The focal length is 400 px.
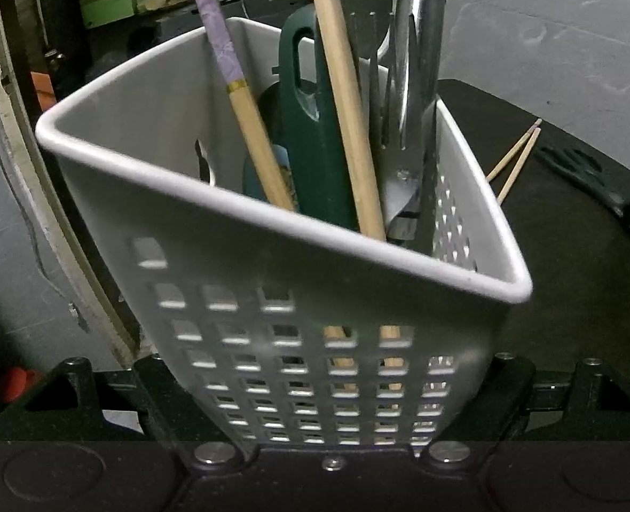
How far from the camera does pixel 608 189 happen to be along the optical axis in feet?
1.039

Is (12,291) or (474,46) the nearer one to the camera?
(474,46)

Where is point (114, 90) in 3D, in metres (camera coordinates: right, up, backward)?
(-0.042, 0.034, -0.071)

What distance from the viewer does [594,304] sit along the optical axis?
0.732ft

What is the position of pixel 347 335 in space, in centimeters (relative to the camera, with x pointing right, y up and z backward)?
(0.5, -1.3, -6.7)

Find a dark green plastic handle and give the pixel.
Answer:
(308, 102)

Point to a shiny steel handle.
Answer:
[416,48]

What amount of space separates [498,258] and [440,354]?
21 mm

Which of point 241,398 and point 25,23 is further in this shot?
point 25,23

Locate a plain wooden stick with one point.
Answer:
(333, 48)

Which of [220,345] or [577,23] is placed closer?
[220,345]

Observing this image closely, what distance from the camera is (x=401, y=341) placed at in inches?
2.52

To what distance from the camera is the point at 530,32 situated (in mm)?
427

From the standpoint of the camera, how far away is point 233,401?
0.082 m

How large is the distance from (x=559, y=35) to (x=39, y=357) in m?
1.389

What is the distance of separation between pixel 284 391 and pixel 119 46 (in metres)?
2.014

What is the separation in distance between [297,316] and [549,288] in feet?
0.795

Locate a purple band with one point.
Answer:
(221, 48)

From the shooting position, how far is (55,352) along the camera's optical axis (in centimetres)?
96.4

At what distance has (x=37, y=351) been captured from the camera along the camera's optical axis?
931 mm

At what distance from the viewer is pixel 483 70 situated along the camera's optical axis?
1.815 feet

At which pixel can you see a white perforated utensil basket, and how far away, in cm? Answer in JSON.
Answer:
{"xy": [275, 256], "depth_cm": 5.5}
